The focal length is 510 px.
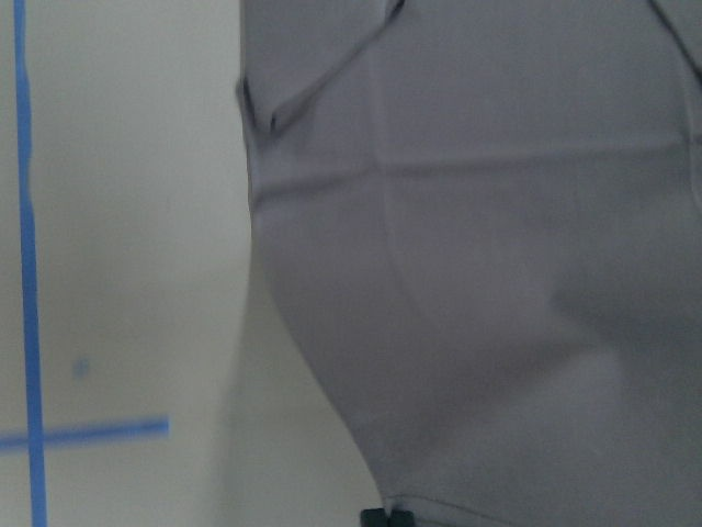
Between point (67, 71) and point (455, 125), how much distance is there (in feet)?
0.98

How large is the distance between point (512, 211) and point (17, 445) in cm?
39.5

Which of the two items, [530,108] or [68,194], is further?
[530,108]

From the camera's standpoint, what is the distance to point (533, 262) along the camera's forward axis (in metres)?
0.39

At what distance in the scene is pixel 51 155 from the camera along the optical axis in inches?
14.64

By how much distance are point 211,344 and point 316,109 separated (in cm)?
19.6

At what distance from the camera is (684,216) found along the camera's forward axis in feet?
1.34

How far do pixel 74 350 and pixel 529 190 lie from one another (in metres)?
0.36

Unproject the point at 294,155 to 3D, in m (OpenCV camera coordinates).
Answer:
(-0.044, -0.085, 0.390)

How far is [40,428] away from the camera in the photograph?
352 mm

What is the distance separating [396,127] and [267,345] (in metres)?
0.19

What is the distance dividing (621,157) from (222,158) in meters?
0.32

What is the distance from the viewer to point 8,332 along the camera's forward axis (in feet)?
1.16

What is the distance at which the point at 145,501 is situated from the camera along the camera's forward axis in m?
0.36

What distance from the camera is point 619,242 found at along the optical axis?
0.40 metres

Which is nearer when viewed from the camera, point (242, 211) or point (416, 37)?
point (242, 211)

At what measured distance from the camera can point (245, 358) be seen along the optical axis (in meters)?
0.38

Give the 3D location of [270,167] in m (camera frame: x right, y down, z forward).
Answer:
(-0.062, -0.075, 0.387)

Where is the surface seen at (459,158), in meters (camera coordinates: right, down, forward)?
(0.084, -0.084, 0.399)

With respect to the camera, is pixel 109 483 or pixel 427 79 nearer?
pixel 109 483

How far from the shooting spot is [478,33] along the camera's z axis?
41.9 centimetres
